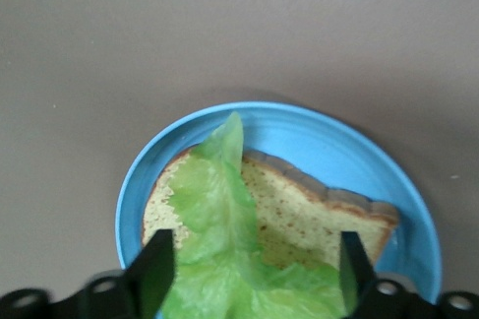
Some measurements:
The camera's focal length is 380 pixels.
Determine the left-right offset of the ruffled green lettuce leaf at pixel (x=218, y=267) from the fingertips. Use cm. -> 2.7 cm to the left
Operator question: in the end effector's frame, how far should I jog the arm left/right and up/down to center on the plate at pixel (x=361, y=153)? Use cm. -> 5.3 cm to the right and 3.1 cm up
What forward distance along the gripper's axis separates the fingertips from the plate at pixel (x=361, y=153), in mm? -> Approx. 49 mm
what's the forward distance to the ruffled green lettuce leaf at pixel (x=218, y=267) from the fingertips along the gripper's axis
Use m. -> Approx. 0.051 m
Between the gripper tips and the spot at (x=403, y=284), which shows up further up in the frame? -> The gripper tips
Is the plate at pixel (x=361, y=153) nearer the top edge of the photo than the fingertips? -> Yes
